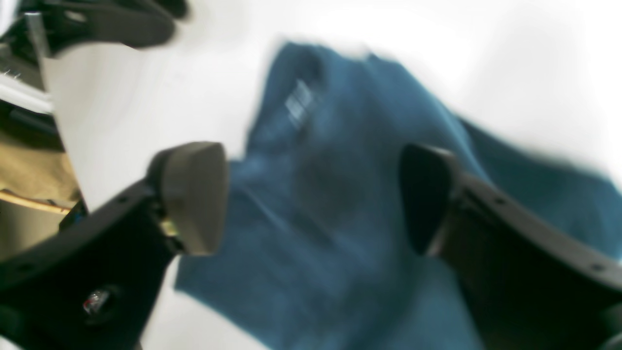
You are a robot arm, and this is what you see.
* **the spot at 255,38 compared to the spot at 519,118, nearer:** The spot at 519,118.
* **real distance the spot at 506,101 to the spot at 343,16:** 16 centimetres.
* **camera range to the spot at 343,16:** 25 centimetres.
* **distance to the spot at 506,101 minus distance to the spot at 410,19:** -4 centimetres.
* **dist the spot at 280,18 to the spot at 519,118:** 23 centimetres.
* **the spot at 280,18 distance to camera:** 27 centimetres.
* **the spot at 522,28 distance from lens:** 20 centimetres.
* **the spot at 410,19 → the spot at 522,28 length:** 8 centimetres.
